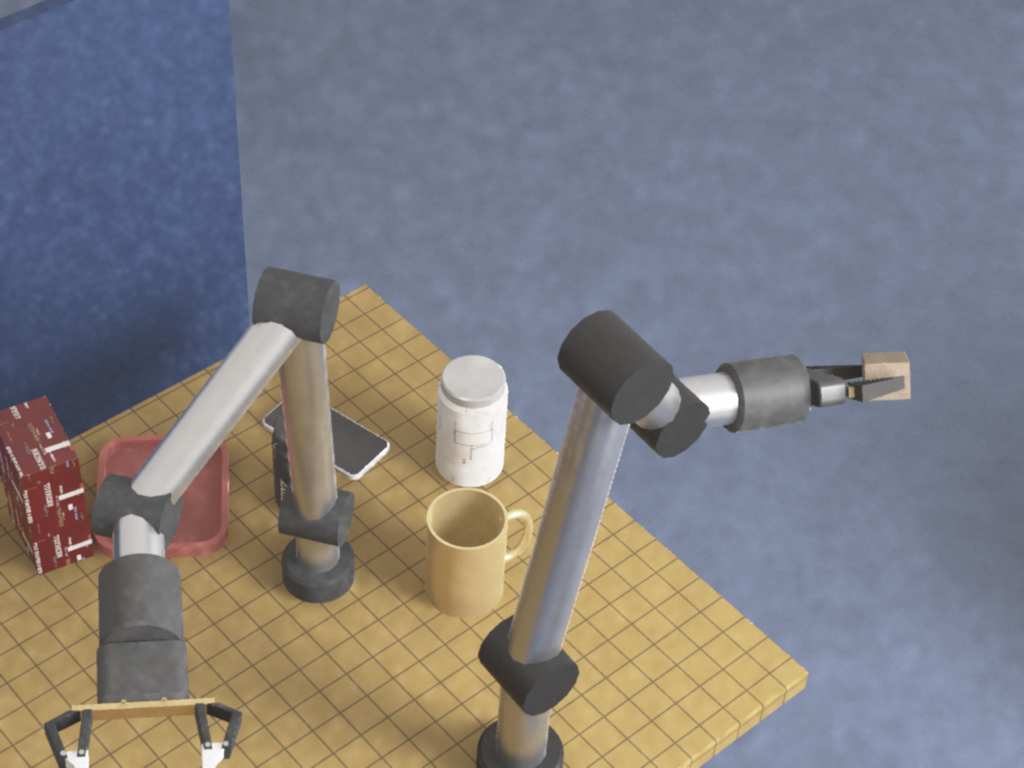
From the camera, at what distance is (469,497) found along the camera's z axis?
2.094m

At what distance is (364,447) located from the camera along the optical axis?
2.263 m

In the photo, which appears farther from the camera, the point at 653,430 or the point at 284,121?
the point at 284,121

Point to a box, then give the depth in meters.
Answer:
(887, 369), 1.913 meters

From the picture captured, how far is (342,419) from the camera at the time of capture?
229.2cm

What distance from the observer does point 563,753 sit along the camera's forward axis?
195.9 centimetres

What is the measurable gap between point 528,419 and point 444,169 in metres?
0.636

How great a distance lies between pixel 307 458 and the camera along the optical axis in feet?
6.398

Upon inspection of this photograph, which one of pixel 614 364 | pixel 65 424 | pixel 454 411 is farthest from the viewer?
pixel 65 424

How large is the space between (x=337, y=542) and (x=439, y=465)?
22.9cm

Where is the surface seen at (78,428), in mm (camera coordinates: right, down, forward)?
(-591, 61, 2707)

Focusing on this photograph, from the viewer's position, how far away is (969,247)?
11.556 feet

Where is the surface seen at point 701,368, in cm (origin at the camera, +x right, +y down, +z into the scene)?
(31.4, -2.6, 327.6)

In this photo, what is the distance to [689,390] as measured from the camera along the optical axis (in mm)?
1847

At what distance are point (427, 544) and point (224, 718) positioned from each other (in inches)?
16.26

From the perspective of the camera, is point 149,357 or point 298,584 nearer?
point 298,584

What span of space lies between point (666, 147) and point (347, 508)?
178.1 cm

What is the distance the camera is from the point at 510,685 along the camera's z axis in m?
1.829
